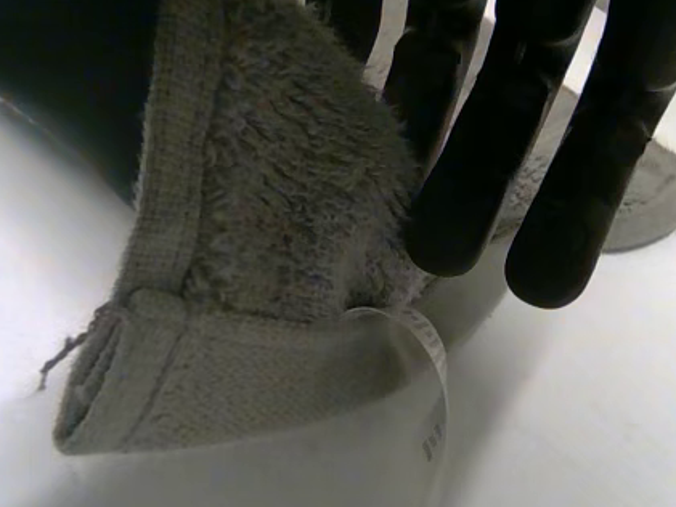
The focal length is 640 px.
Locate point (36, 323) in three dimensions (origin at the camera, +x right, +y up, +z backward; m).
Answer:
(-0.071, -0.016, -0.149)

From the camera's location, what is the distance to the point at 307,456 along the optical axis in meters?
0.14

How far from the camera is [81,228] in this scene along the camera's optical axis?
0.567ft

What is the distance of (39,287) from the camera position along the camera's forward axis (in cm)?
15.6

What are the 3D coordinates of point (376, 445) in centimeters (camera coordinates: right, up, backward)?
(0.9, -4.7, -15.2)

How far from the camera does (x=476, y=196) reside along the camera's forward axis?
0.400ft

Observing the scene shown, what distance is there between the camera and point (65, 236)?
16.9 cm

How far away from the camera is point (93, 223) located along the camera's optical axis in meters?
0.18

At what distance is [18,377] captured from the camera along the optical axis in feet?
0.45

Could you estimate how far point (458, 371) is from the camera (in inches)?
7.15

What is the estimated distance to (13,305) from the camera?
150 mm

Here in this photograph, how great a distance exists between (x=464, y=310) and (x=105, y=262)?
0.357 ft

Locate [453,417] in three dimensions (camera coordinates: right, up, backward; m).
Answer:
(0.031, -0.045, -0.169)

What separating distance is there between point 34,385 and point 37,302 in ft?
0.08
